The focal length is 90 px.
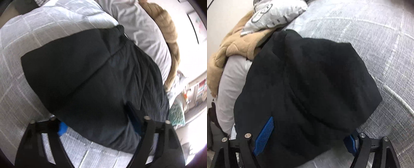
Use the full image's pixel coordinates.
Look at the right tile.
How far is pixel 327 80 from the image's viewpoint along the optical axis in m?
0.10

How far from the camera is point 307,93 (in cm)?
10.5

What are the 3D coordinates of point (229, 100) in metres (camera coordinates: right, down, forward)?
(-0.478, 0.090, 0.384)

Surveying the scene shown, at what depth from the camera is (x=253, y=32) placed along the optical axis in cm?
34.2

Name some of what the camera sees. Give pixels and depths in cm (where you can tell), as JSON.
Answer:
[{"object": "large black folded garment", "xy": [307, 84], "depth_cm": 10.3}, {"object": "tan fleece blanket", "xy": [234, 46], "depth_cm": 30.6}, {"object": "pale grey checked bedspread", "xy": [379, 50], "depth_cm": 7.9}, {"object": "white patterned cushion", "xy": [276, 12]}]

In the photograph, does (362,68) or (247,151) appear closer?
(247,151)

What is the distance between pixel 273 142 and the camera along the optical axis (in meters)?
0.10

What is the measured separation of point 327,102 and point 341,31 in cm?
11.2

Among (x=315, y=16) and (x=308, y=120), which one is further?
(x=315, y=16)

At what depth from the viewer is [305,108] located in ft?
0.34

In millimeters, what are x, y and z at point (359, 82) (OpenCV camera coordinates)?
(44, -2, 76)

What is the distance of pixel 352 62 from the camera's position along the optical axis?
8.2 centimetres

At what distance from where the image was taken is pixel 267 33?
1.211 ft

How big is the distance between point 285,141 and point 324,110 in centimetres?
7.3

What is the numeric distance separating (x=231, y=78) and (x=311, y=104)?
47.1 cm

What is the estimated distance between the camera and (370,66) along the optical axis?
0.09 metres

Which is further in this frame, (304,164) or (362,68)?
(304,164)

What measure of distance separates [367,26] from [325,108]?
0.13 metres
